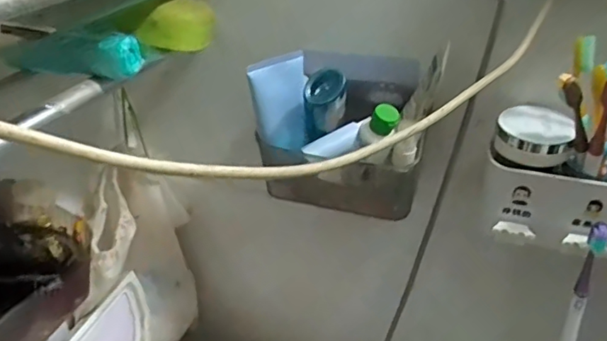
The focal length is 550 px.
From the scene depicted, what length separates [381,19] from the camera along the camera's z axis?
0.562 metres

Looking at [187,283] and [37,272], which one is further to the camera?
[187,283]

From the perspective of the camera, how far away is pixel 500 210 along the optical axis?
0.532 m

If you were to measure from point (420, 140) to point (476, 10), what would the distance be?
0.408ft

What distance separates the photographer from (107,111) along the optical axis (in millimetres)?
600

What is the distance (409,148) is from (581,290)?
21.2cm

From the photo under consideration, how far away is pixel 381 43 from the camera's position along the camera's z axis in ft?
1.875

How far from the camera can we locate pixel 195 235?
0.813 meters

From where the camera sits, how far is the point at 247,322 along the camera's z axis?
2.711 ft

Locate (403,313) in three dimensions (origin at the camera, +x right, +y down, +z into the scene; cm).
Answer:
(12.2, 17.6, 65.9)

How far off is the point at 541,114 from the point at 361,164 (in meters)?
0.176

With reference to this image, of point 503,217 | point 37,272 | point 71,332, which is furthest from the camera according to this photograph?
point 71,332

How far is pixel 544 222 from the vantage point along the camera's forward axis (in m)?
0.519

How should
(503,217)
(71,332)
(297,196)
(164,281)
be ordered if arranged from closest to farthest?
(503,217), (297,196), (71,332), (164,281)

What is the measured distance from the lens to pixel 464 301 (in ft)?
1.971

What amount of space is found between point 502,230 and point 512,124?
10.2 centimetres

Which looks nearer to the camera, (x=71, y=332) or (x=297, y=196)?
(x=297, y=196)

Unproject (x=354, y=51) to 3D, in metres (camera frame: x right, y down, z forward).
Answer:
(0.056, -0.130, 0.598)

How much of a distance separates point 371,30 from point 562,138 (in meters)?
0.219

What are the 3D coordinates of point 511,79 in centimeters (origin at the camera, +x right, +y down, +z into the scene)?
(21.6, -9.4, 56.4)

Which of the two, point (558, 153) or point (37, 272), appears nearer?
point (37, 272)

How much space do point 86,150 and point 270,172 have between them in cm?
11.0

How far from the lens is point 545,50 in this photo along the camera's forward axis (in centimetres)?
51.8
